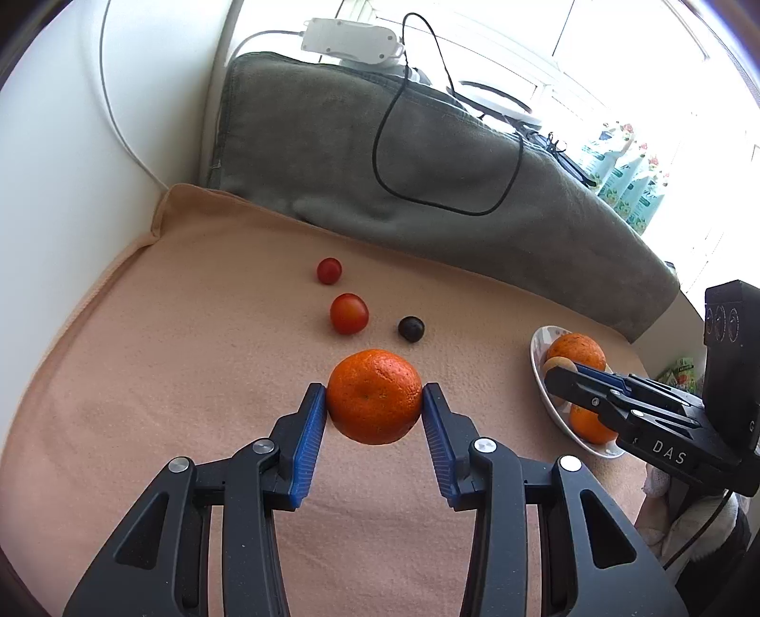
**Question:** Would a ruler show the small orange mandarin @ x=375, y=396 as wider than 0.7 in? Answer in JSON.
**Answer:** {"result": true}

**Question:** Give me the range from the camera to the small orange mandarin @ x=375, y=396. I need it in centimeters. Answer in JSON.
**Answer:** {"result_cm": 10.4}

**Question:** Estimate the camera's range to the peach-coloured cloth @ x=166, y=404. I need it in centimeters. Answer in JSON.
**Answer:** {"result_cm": 14.6}

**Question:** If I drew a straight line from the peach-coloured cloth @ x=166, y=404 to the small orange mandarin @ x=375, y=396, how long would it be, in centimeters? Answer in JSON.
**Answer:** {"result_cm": 14.3}

